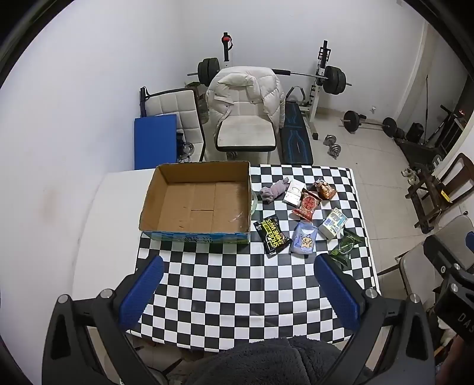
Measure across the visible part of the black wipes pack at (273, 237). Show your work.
Real span ≈ 12.0 cm
Endpoints: (263, 218), (280, 251)
Span in the image = √((280 − 263)² + (251 − 218)²) = 37 px
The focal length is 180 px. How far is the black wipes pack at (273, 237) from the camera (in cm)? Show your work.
Distance from the camera = focal length × real span ÷ span in the image = 180 × 12.0 ÷ 37 = 58.4 cm
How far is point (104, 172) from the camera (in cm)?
75.8
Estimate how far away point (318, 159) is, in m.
1.676
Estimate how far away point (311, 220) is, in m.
0.570
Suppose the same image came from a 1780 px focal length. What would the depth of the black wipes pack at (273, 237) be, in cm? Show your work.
Distance from the camera = focal length × real span ÷ span in the image = 1780 × 12.0 ÷ 37 = 577.3 cm
